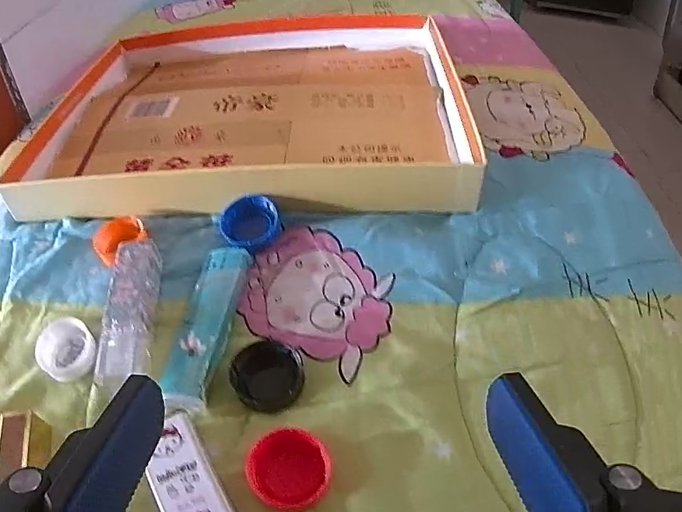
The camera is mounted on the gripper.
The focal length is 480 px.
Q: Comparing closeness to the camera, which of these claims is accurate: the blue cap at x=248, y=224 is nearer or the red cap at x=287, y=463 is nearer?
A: the red cap is nearer
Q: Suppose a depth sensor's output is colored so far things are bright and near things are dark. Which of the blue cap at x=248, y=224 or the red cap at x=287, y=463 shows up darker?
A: the red cap
